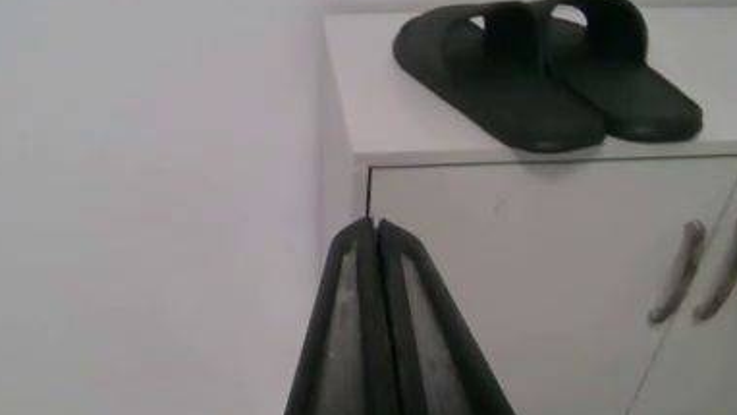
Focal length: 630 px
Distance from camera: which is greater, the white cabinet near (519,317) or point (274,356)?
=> Probably point (274,356).
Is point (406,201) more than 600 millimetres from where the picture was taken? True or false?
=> False.
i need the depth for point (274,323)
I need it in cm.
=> Estimated at 75.5 centimetres.
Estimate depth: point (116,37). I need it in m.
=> It's 0.563 metres away.
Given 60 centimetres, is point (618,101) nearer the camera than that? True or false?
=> True.
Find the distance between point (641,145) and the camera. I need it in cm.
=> Close to 38.0 centimetres.
